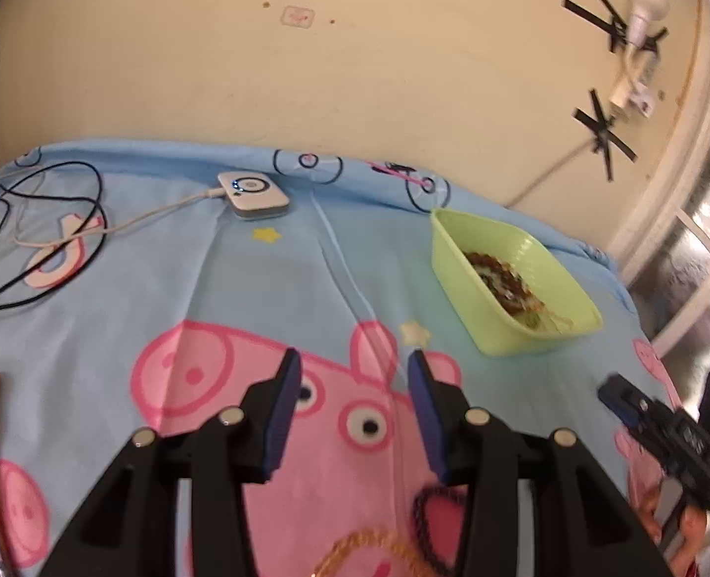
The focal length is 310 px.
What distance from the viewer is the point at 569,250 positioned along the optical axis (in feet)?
1.540

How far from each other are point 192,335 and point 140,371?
0.142 feet

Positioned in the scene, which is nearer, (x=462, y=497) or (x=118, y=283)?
(x=462, y=497)

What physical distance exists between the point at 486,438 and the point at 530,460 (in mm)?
16

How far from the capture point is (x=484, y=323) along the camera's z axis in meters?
0.225

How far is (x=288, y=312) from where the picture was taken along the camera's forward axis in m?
0.214

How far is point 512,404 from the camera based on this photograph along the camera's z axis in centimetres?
20.7

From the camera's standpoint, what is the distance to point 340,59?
0.276 m

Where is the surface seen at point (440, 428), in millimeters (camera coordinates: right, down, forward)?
(23, 38, 74)

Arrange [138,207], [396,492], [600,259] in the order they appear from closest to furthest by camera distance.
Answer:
[396,492]
[138,207]
[600,259]

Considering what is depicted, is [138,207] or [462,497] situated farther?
[138,207]

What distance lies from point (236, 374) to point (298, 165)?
0.248 meters

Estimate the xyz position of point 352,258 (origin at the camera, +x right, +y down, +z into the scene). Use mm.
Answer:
(-2, -28, 281)

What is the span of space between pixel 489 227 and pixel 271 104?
0.295 m

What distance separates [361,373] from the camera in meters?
0.195

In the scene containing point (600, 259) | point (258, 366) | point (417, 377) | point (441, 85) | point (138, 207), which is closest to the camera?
point (417, 377)

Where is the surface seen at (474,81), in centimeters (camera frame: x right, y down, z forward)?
(15.4, -26.5, 30.4)

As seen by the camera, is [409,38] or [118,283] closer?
[118,283]

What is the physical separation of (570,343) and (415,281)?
0.210 metres

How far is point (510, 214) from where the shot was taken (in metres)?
0.421

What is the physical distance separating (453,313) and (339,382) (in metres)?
0.132

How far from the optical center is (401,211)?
37.9cm

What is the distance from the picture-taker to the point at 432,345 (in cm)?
23.0
